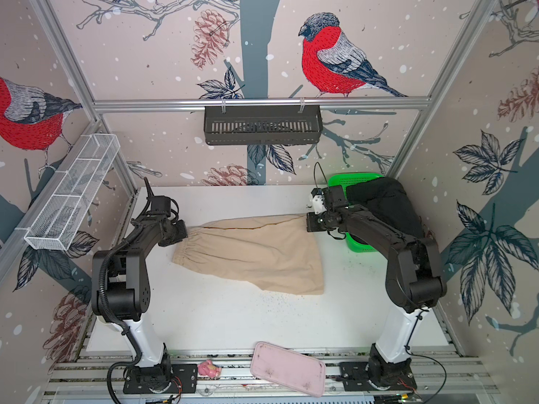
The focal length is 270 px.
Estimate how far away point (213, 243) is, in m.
0.977
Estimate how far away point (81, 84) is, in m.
0.867
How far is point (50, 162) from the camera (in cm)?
78.1
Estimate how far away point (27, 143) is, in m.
0.698
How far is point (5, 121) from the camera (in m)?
0.635
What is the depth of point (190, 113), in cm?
99.8
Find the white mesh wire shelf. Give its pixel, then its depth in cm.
(56, 225), 71.1 cm
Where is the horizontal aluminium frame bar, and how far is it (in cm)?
(213, 104), 93.7 cm
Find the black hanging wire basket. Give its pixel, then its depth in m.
(235, 124), 0.953 m
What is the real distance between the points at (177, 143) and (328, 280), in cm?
79.0
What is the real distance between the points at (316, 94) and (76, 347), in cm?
117.3
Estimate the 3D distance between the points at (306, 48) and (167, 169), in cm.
72.8
